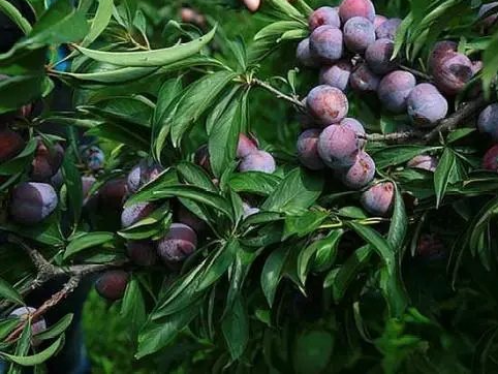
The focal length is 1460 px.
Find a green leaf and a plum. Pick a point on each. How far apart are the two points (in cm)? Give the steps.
Green leaf: at (150, 55), depth ≈ 121.4 cm
Plum: at (32, 203), depth ≈ 130.5 cm
Gap across the image ≈ 17.2 cm
Depth gap = 130.5 - 121.4 = 9.1 cm
Total distance = √(gap across the image² + depth gap²) = √(17.2² + 9.1²) = 19.5 cm
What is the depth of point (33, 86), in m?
1.146
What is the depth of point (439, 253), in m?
1.298
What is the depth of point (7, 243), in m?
1.337
